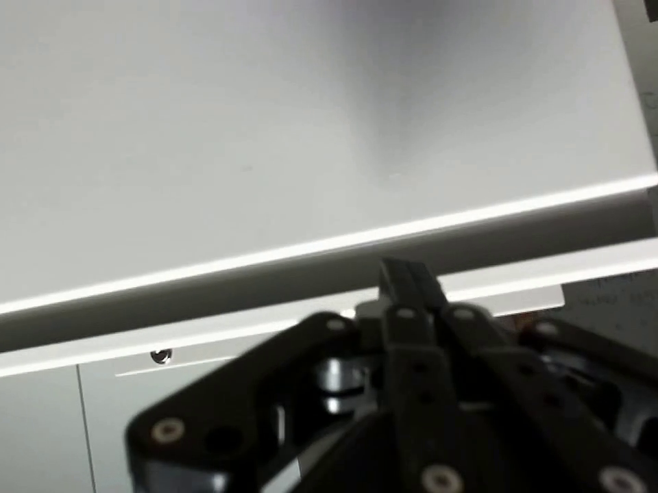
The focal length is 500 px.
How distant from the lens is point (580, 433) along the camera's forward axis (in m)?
0.080

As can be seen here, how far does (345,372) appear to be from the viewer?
4.79 inches

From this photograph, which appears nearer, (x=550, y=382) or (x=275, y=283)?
(x=550, y=382)

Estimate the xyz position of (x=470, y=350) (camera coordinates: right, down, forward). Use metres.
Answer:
(0.031, 0.023, 0.111)

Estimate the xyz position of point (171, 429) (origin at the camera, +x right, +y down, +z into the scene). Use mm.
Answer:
(-27, 31, 85)

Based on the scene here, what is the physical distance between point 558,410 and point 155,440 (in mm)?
68

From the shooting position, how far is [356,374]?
12.4 cm

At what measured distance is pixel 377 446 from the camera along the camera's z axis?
85 mm

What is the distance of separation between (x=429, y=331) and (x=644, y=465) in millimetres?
53

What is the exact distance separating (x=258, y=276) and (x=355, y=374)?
0.187m

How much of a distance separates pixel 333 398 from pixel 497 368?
0.042 meters

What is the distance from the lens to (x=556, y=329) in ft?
0.399

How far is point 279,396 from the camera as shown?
0.103 meters

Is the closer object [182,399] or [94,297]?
[182,399]

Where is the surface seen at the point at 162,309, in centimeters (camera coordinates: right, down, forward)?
(-10.5, 4.0, 31.4)

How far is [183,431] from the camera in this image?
0.278 feet

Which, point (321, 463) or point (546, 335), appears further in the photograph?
point (546, 335)

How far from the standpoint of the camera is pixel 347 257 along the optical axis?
0.964 feet

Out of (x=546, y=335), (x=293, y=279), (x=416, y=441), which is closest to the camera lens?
(x=416, y=441)

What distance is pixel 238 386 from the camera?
9.7cm

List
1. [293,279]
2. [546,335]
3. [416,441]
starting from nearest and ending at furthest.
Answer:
[416,441] → [546,335] → [293,279]

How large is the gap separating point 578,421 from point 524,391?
11 millimetres

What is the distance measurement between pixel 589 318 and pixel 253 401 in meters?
1.290
